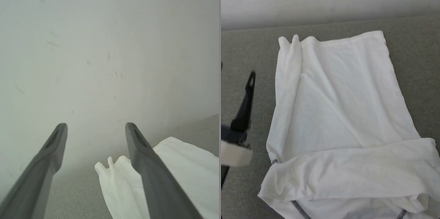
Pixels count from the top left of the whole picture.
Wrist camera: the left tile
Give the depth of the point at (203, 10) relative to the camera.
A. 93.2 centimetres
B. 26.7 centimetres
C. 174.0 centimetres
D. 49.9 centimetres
D
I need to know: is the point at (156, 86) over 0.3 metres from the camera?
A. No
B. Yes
B
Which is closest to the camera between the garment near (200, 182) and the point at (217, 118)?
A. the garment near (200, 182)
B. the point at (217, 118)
A
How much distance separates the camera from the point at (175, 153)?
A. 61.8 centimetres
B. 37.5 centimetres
B
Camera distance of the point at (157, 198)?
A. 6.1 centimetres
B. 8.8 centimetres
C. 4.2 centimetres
A
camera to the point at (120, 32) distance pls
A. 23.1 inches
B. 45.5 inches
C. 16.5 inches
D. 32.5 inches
C
